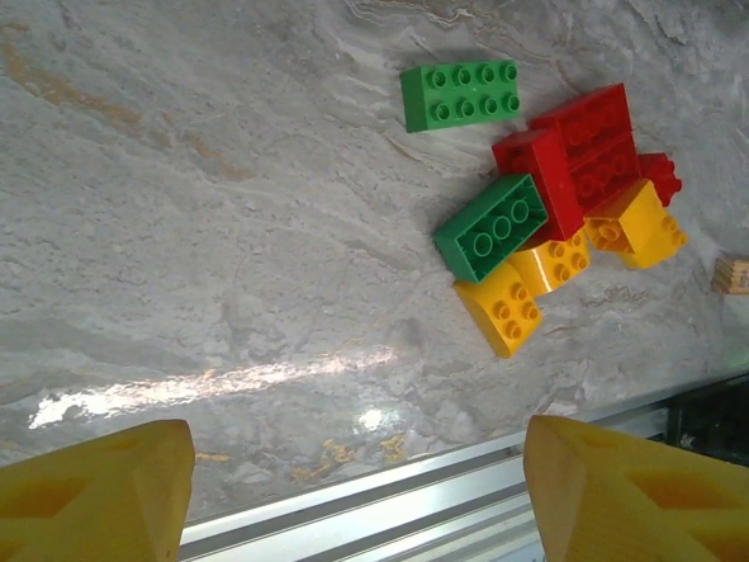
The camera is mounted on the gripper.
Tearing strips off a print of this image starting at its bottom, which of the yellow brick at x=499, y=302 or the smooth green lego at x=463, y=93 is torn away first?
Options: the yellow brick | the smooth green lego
the yellow brick
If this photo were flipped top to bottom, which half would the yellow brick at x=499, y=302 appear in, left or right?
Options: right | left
right
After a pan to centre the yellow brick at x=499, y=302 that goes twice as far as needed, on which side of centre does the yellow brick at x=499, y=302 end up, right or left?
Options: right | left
left
